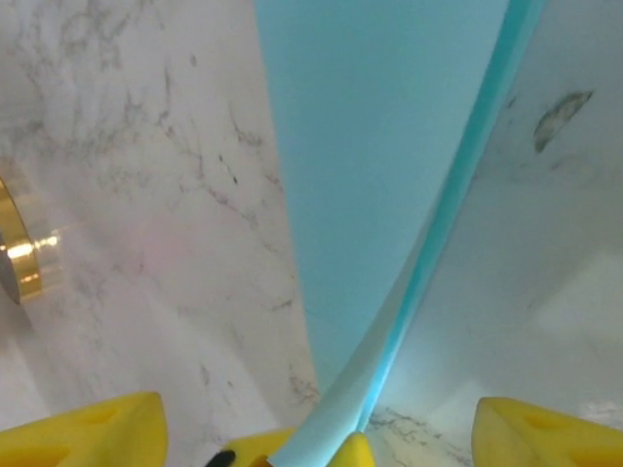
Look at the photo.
shift to point the jaws at the sheet located at (382, 176) (cm; positive means right and up): (+1.6, +3.0)
TCP approach offset of the sheet located at (382, 176) (cm): 5.6
